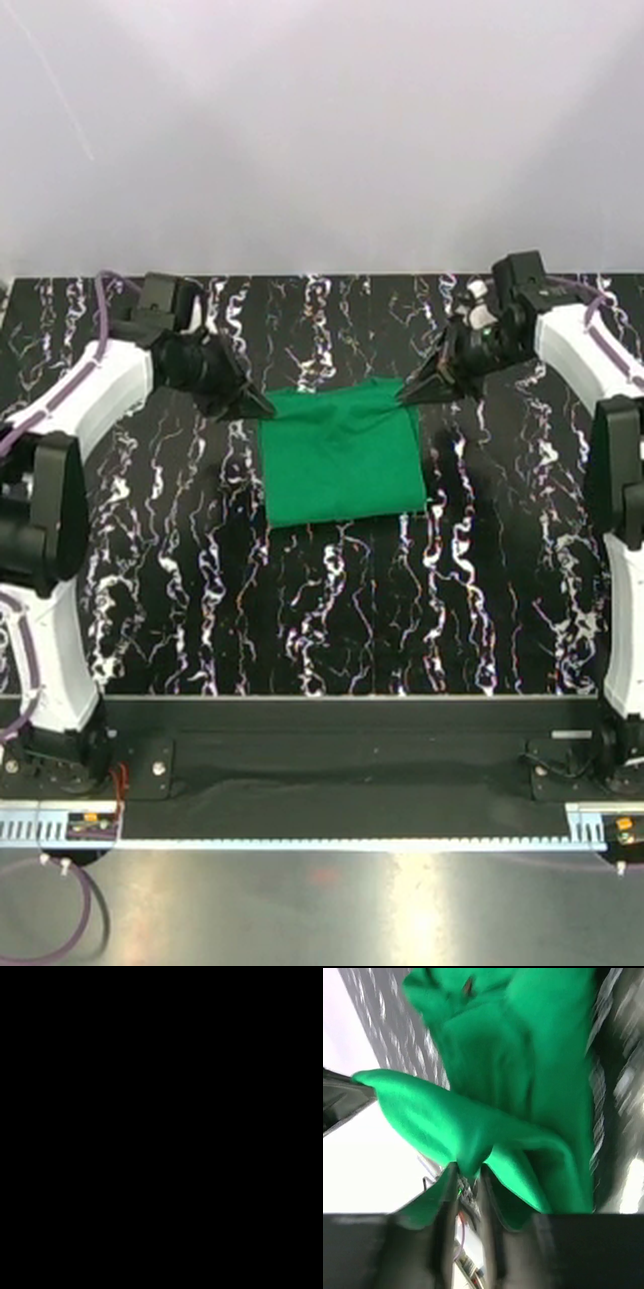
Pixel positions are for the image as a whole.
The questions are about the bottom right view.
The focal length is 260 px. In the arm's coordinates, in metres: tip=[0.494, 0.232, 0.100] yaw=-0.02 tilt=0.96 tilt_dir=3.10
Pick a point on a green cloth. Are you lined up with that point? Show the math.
Green cloth: pixel (522, 1068)
Spot straight below the gripper: (513, 1139)
Gap right in the image ~ -0.039 m, ignoring height (the point only appears right of the landing spot because of the viewpoint)
Gap up in the image ~ 0.012 m
Image right, in the arm's axes = (cos(yaw), sin(yaw)) = (cos(-0.02), sin(-0.02)) = (1.000, -0.020)
Image up, in the arm's axes = (-sin(yaw), cos(yaw)) = (0.020, 1.000)
Move = gap right * image right + gap up * image up = -0.039 * (1.000, -0.020) + 0.012 * (0.020, 1.000) = (-0.039, 0.013) m
New position = tip + move = (0.494, 0.232) + (-0.039, 0.013) = (0.455, 0.245) m
Distance to move = sqrt((-0.039)**2 + 0.013**2) = 0.041 m
Lined up (within 0.02 m)? 0.041 >= 0.02, so no
